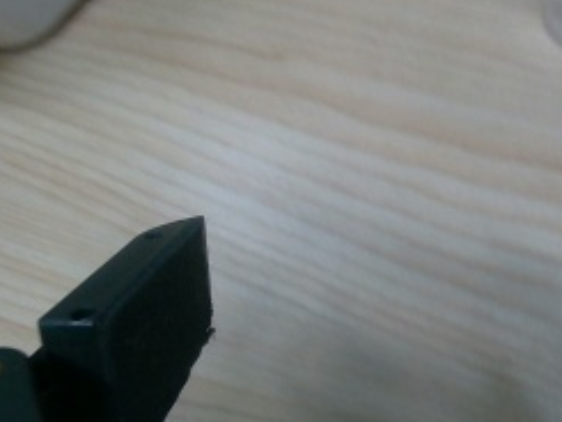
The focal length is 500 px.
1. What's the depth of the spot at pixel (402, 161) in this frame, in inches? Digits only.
6.0
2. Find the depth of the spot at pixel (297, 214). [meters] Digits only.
0.147
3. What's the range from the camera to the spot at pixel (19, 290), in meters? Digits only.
0.147
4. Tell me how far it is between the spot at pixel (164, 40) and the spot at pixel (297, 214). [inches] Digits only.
3.8
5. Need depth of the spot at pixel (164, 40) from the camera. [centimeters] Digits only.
19.9
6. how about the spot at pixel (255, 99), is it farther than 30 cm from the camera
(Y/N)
N
